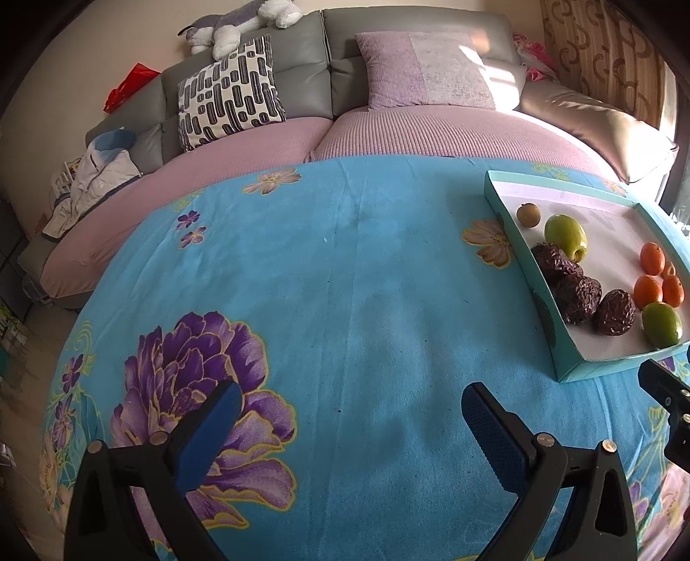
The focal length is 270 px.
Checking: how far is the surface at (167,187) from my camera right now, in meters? 0.490 meters or so.
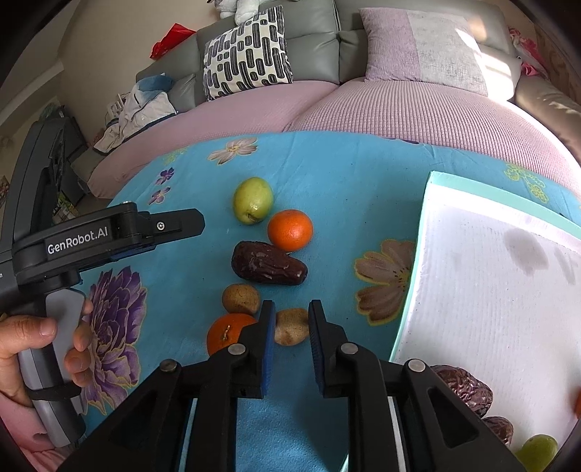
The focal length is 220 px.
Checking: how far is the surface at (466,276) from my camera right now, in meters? 0.122 meters or so.
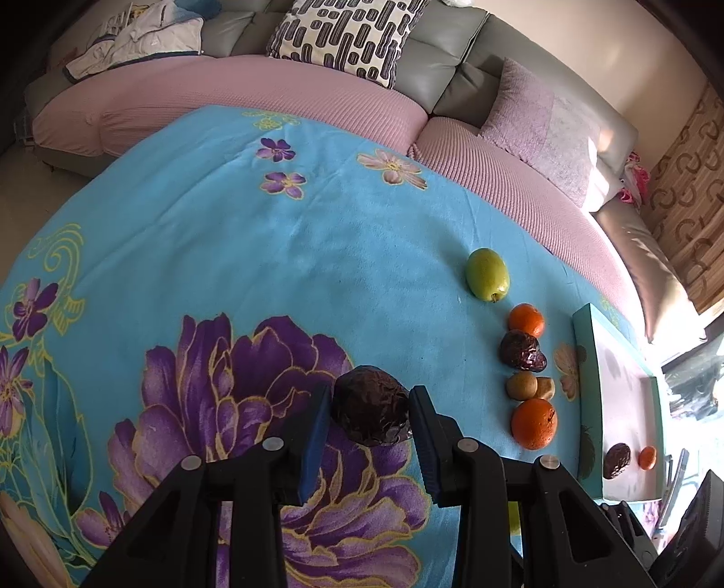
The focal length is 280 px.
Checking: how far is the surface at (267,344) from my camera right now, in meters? 0.147 meters or so.
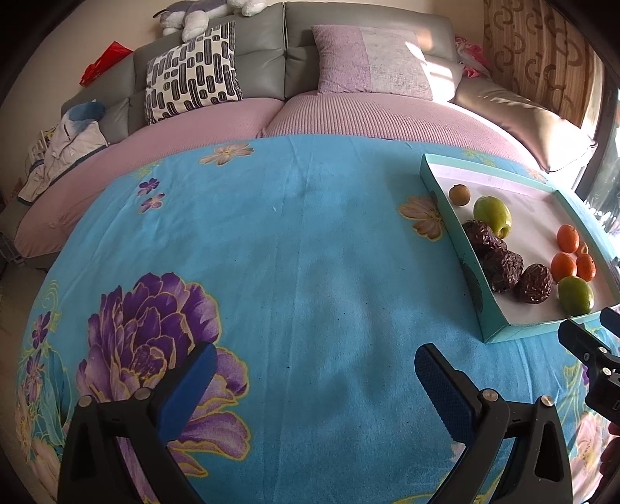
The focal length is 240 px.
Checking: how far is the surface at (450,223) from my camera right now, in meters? 0.193 meters or so.
